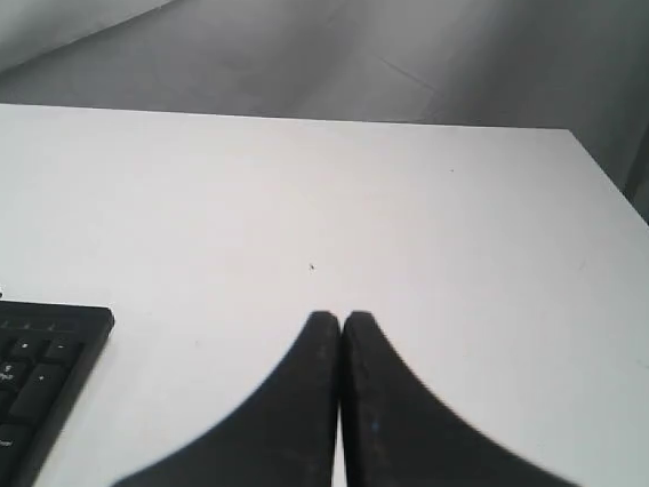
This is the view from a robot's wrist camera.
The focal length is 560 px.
Tell me how far into the scene the surface at column 406, row 304 sits, measured from the camera. I need it in cm. Roughly is fine. Write numbers in words.
Answer:
thirty-nine centimetres
Is distance camera to the surface at column 250, row 14 smaller than 170 centimetres? True or false?
Answer:
true
Does the surface at column 640, row 409 appear closer to the camera than the surface at column 179, row 58 in this picture? True or false?
Answer:
true
Please give distance of the surface at column 586, row 5 from the surface at column 406, row 304. I need it in cm. Roughly is fine. Write numbers in words.
Answer:
sixty-three centimetres
